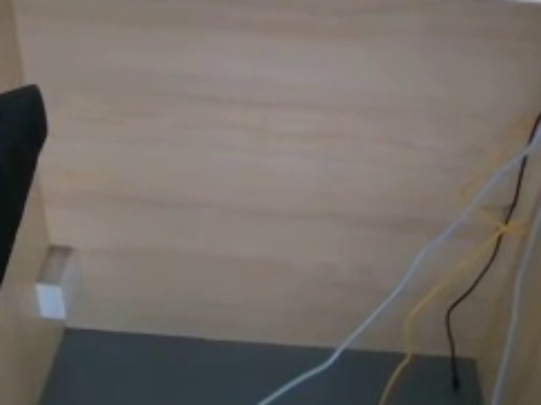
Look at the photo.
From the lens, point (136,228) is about 47.5 in away.
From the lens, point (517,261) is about 46.3 in away.
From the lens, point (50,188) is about 45.3 in away.
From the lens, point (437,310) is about 50.7 in away.
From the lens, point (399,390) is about 51.9 in away.
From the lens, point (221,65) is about 38.3 in away.
